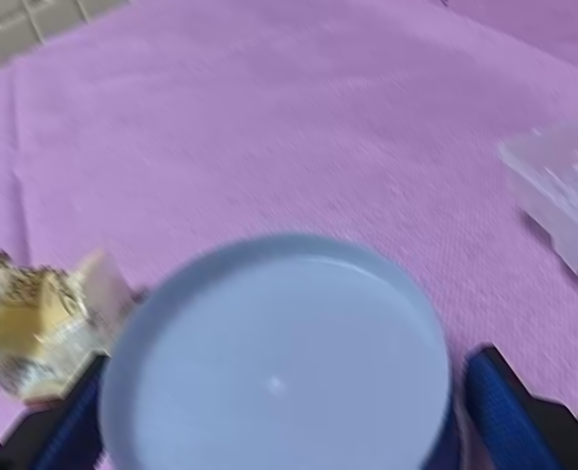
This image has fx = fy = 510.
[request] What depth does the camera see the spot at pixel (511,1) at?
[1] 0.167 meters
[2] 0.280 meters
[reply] 2
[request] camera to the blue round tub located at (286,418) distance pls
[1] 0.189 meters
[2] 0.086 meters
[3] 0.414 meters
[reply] 2
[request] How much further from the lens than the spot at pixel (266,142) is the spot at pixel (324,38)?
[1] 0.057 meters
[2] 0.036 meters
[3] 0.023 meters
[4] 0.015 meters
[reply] 1
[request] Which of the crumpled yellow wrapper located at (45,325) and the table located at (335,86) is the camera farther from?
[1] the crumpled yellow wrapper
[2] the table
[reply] 2
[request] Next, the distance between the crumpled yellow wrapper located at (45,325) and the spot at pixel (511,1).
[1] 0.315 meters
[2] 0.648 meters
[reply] 1
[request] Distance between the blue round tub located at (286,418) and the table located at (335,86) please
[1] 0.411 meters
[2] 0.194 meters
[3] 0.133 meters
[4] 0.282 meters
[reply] 2
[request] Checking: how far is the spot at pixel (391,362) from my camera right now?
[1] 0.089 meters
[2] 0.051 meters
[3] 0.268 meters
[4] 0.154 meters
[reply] 1
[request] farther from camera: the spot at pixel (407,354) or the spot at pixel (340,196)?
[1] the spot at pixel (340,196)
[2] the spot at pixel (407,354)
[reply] 1
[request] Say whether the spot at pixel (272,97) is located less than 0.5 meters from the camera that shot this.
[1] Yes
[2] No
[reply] 1
